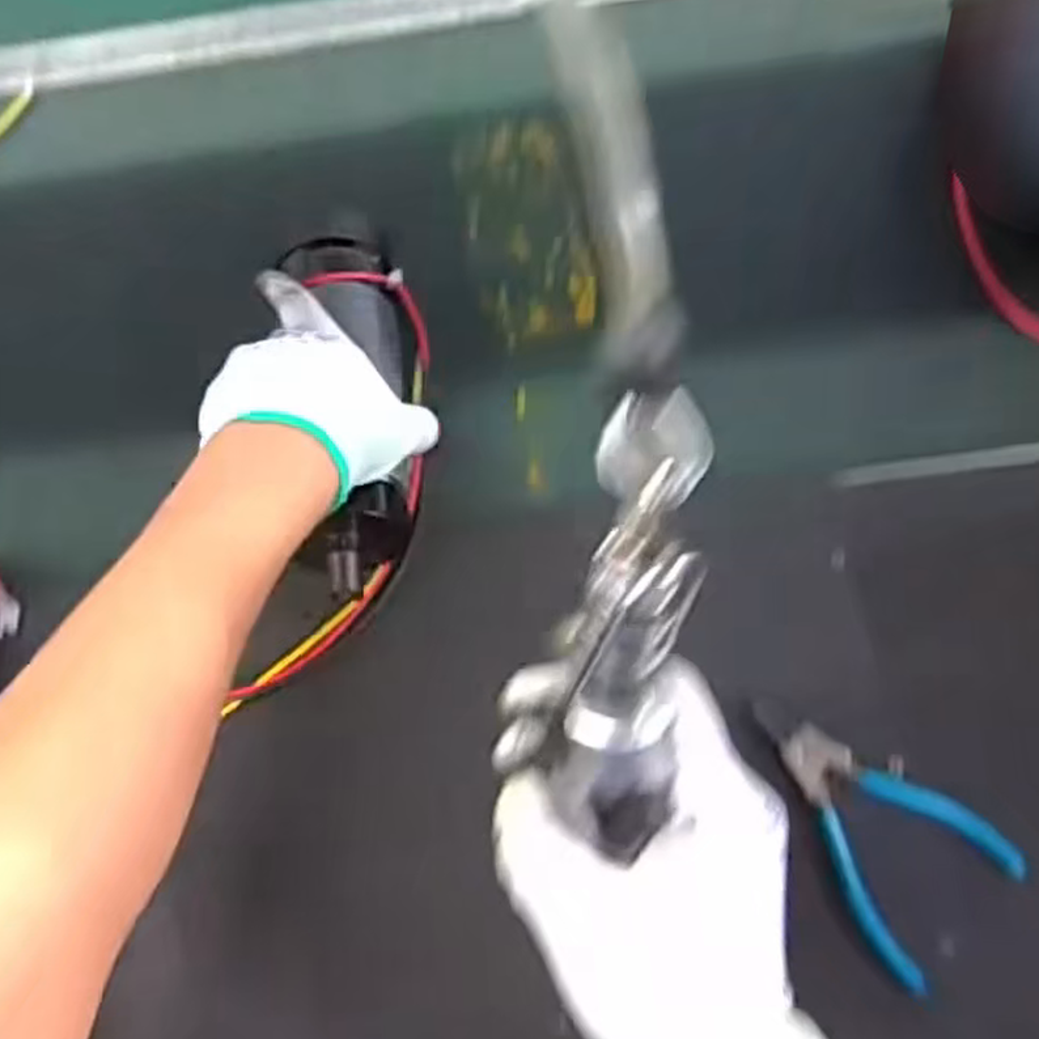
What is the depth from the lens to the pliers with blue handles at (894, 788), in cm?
45.2
